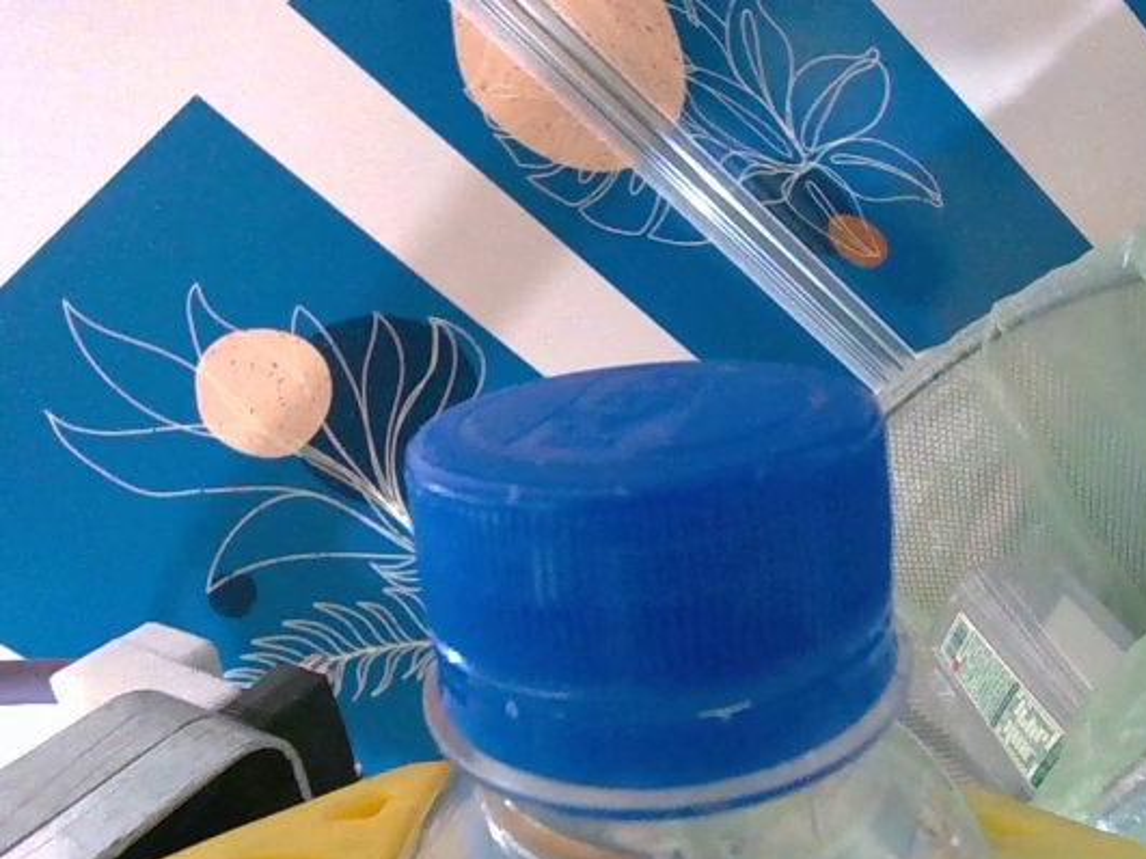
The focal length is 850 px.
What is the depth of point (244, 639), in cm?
65.8
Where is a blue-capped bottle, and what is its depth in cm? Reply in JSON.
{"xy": [687, 836], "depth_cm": 6.4}
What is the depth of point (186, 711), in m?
0.096
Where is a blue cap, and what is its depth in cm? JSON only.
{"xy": [655, 544], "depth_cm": 5.9}
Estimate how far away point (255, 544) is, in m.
0.660
